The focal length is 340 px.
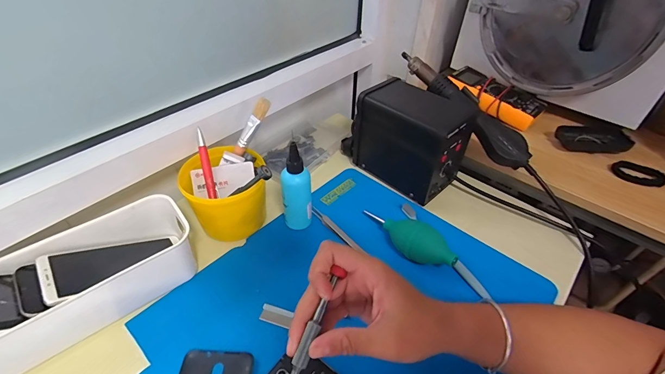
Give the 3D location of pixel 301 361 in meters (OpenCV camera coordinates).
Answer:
(-0.024, 0.135, 0.261)

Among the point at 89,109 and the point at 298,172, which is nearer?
the point at 298,172

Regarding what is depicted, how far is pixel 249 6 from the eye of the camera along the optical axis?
0.74 m

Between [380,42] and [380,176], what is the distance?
0.30 m

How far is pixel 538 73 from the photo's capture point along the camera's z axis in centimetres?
61.9

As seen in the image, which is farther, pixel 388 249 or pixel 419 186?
pixel 419 186

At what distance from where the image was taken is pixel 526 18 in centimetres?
55.5

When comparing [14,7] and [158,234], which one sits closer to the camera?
[158,234]

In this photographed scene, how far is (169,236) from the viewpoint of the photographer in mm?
451

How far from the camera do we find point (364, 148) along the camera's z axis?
1.795ft

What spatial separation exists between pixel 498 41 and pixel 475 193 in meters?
0.30

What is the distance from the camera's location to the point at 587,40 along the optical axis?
0.54 meters

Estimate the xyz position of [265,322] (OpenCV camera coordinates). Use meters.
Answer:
(-0.076, 0.154, 0.383)

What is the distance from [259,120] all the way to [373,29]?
0.36m

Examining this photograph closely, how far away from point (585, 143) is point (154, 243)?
701mm

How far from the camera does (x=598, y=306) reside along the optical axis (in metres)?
0.90

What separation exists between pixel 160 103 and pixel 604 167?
86.3 cm

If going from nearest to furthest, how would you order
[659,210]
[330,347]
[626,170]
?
[330,347] < [659,210] < [626,170]

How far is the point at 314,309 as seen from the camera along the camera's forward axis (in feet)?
0.91

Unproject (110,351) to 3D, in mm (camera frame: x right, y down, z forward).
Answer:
(-235, 174, 354)

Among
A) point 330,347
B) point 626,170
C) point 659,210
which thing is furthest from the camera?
point 626,170

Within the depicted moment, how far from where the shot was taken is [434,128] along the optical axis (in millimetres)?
447

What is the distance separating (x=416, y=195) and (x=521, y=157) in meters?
0.16
